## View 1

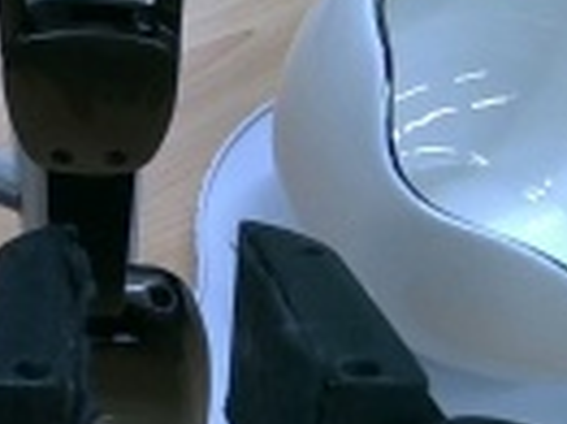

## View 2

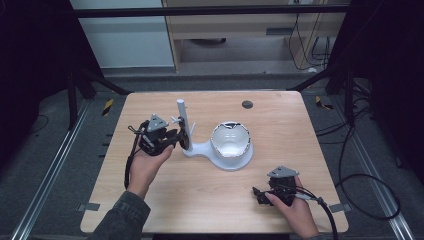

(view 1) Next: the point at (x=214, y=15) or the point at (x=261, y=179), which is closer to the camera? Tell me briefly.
Pretty sure it's the point at (x=261, y=179).
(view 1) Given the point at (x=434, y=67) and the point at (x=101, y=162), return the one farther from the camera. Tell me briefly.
The point at (x=434, y=67), it's more distant.
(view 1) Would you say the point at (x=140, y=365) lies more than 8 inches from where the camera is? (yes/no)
No.
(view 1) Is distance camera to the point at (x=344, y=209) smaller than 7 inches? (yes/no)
No.
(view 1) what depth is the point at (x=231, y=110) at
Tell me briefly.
The point at (x=231, y=110) sits about 13.9 inches away.
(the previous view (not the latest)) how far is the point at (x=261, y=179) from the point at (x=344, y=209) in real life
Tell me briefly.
Straight line: 3.5 inches.
